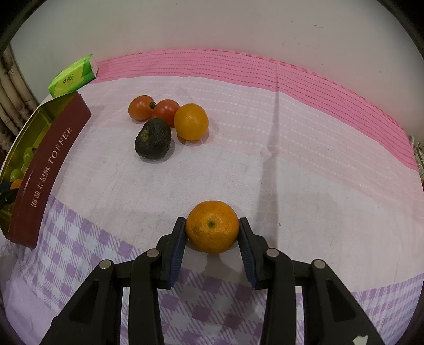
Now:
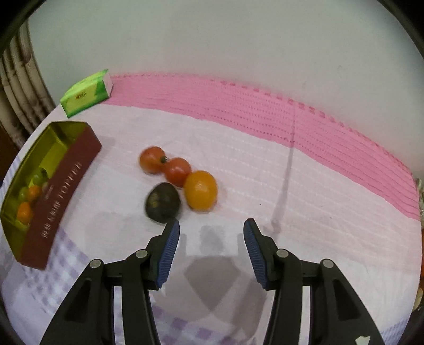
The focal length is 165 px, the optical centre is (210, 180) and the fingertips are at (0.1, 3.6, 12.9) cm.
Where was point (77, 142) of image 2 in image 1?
[66, 109]
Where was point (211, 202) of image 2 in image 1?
[202, 132]
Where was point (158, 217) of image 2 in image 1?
[149, 151]
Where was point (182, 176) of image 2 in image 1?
[172, 113]
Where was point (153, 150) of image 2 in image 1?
[142, 98]
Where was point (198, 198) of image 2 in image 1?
[189, 129]
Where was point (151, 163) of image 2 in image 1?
[141, 110]
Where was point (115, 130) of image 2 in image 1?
[103, 98]
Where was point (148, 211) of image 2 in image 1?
[138, 148]
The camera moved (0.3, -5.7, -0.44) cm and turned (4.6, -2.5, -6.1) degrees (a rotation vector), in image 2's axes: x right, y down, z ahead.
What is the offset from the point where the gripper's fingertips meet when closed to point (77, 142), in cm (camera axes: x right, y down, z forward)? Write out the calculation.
Same point in image 1: (66, 109)
Lens distortion: too large to triangulate
Estimated depth ≈ 16.6 cm
Right of the camera ≈ -18.4 cm
Down from the camera ≈ -5.1 cm
Offset = (right, down, depth) − fingertips = (-18.4, -5.1, 16.6) − (0.1, 3.6, 12.9) = (-18.5, -8.7, 3.7) cm
Would the fingertips close on that exact spot? no
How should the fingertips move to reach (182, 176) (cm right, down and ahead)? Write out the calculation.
Same point in image 1: (172, 113)
Lens distortion: too large to triangulate
Estimated depth ≈ 17.0 cm
Right of the camera = (x − centre x) × depth / focal length = (182 − 210) × 17.0 / 165 = -2.9 cm
Down from the camera = (y − centre y) × depth / focal length = (176 − 180) × 17.0 / 165 = -0.4 cm
Offset = (right, down, depth) − fingertips = (-2.9, -0.4, 17.0) − (0.1, 3.6, 12.9) = (-3.0, -4.0, 4.1) cm
Would the fingertips close on that exact spot? no
